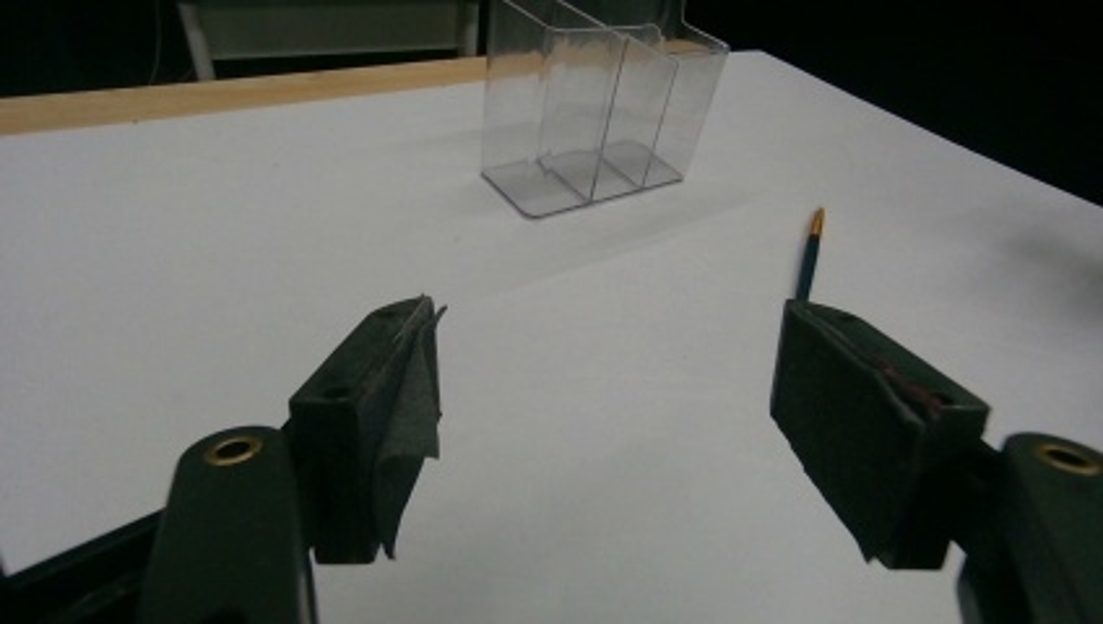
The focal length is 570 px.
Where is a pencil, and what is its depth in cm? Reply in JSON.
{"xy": [818, 217], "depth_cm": 35.2}
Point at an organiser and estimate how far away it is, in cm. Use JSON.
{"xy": [602, 68], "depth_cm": 27.3}
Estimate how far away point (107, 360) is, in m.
0.207
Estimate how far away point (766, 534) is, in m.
0.196
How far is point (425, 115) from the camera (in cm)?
39.3
